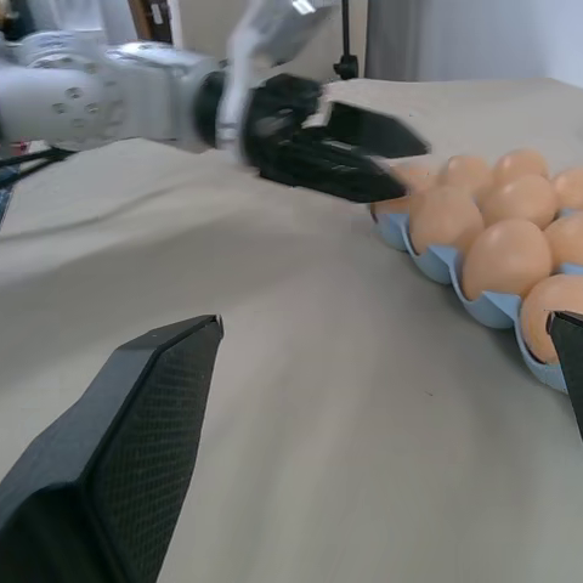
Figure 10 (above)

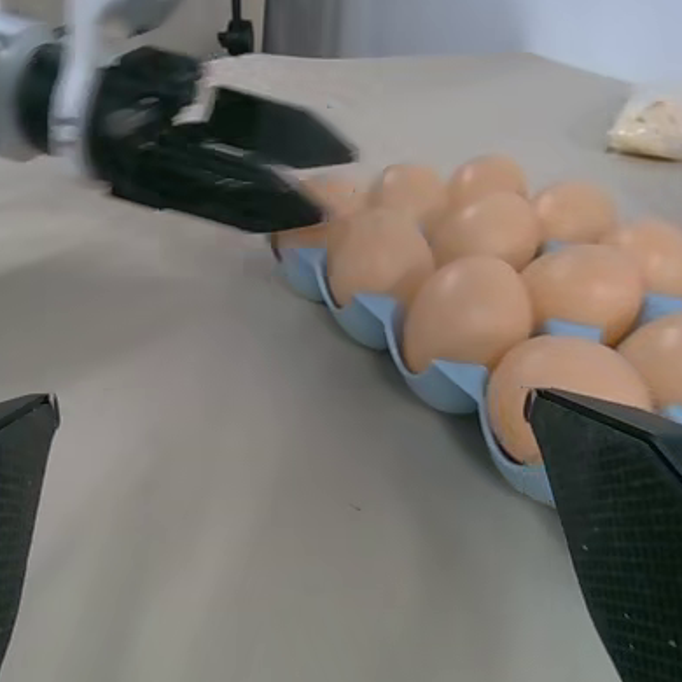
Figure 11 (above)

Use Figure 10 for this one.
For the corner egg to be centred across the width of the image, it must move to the left.
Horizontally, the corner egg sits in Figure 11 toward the right.
